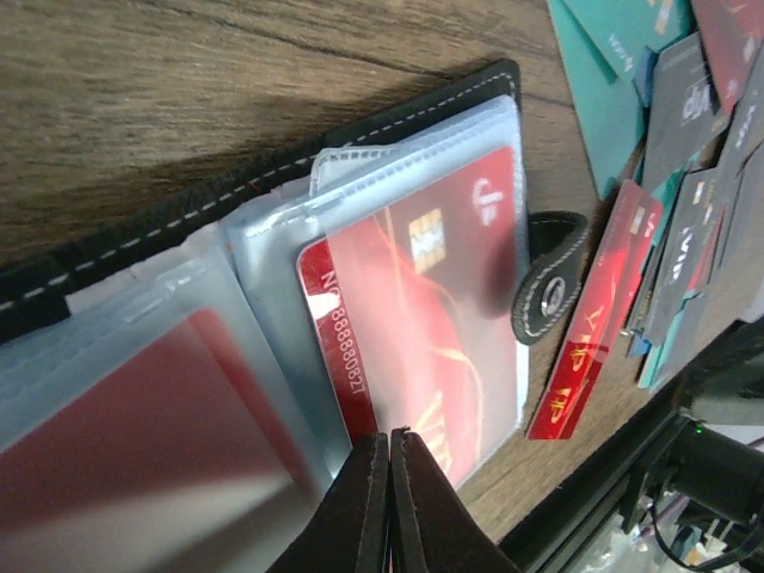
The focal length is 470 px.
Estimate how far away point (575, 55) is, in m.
0.126
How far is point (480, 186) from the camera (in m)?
0.094
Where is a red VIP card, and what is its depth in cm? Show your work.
Location: (614, 277)
Endpoints: (553, 439), (646, 192)
Size in the image = sqrt((646 - 553)**2 + (439 - 192)**2) = 264 px
Real size ~ 11.2 cm
Distance from the camera = focal length * real size / size in the image = 470 * 11.2 / 264 = 19.9 cm
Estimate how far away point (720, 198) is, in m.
0.274
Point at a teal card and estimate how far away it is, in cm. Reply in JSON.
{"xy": [609, 106], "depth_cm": 14.9}
